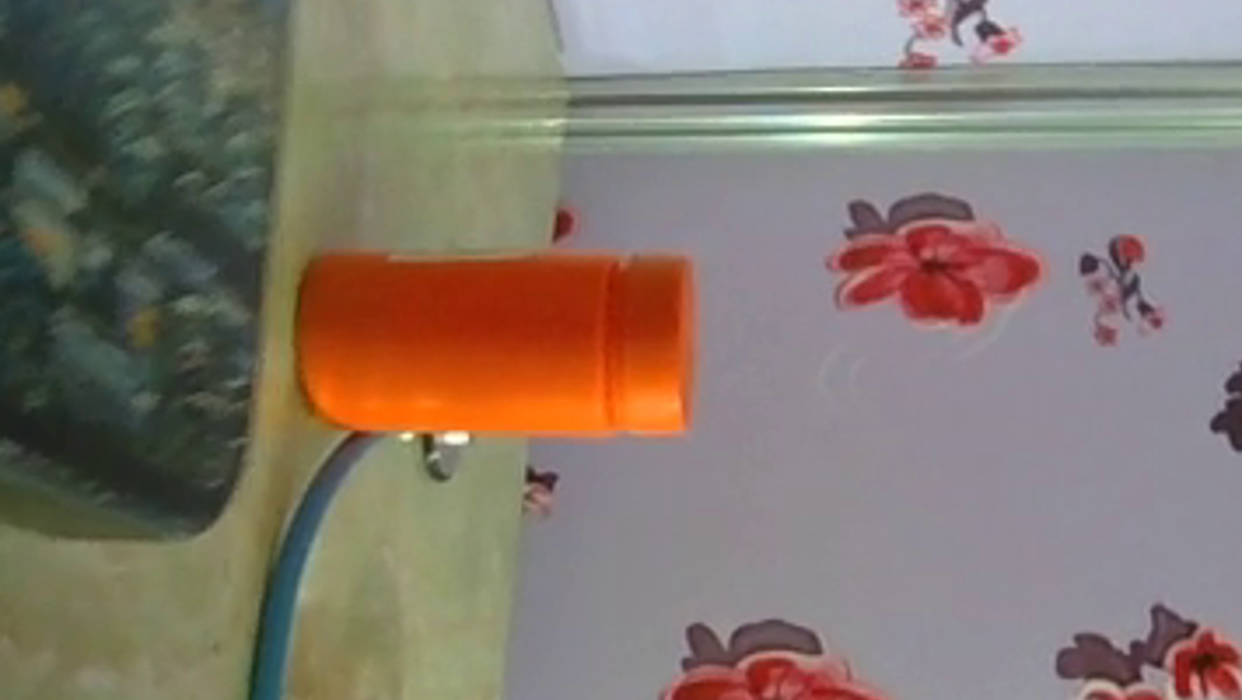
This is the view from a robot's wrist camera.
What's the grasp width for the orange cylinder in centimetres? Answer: 4.9 cm wide.
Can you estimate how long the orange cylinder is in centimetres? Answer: Roughly 11.2 cm.
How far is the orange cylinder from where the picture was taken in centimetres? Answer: Approximately 37.4 cm.
